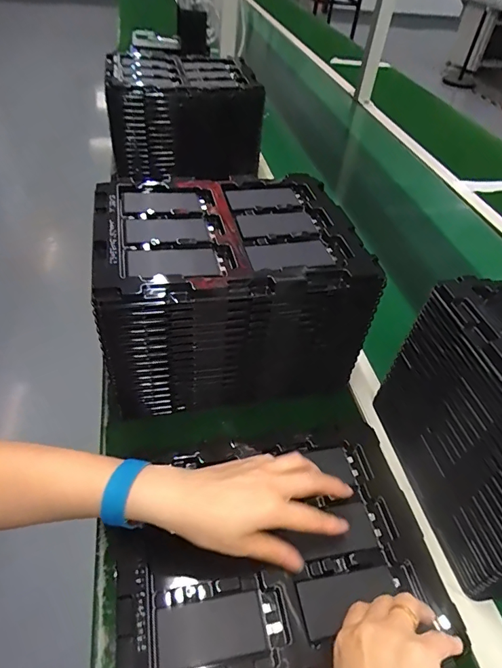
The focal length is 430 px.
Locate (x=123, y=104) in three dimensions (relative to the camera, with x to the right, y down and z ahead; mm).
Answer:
(-216, -387, 728)

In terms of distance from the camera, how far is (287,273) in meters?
0.41

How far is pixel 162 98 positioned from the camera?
72.9 cm

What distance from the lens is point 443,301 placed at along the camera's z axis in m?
0.39

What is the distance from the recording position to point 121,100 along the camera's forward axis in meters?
0.72

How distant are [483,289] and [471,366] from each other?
0.269 ft

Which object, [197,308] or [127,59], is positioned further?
[127,59]

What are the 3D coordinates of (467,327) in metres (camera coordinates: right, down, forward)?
(0.183, -0.005, 0.367)

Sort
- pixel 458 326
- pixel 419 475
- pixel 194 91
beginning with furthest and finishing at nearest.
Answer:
pixel 194 91 → pixel 419 475 → pixel 458 326

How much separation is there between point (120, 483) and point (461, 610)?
30.6 centimetres

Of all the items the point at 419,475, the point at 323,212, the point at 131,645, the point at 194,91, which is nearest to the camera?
the point at 131,645

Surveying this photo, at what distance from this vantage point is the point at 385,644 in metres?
0.26

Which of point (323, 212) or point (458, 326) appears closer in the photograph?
point (458, 326)

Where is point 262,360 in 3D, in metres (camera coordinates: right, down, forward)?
(0.013, 0.029, 0.458)

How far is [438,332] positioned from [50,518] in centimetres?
37.8

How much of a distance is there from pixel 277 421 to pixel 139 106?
57.9cm

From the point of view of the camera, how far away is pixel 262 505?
34.8 cm

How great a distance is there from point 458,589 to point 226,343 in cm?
30.4

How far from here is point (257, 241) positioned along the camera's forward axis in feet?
1.48

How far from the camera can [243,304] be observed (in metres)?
0.40

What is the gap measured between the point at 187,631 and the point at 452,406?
289mm

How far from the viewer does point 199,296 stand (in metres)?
0.39

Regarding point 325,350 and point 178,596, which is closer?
point 178,596
